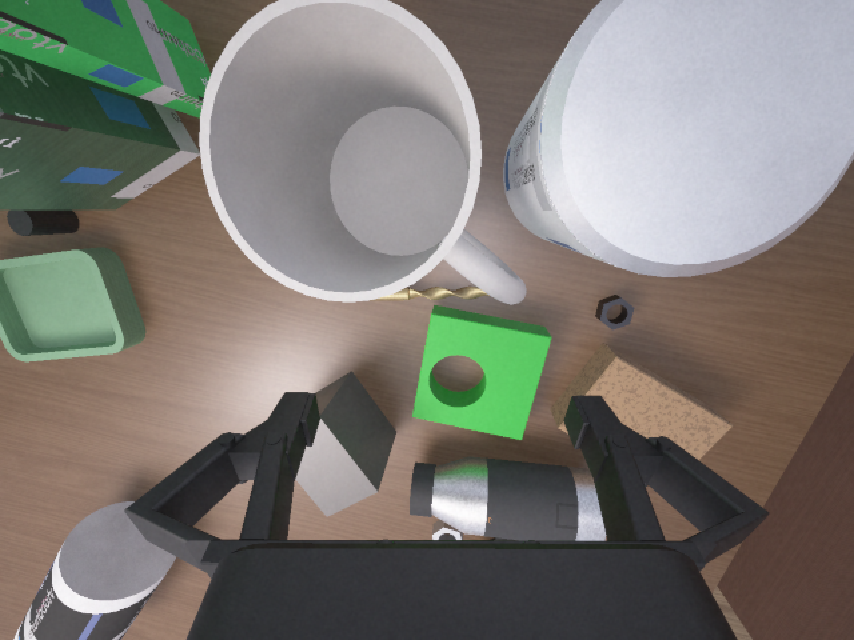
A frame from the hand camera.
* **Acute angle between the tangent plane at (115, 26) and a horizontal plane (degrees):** 90
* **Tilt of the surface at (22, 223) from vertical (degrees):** 90
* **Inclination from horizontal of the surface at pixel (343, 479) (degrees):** 0
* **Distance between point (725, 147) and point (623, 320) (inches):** 5
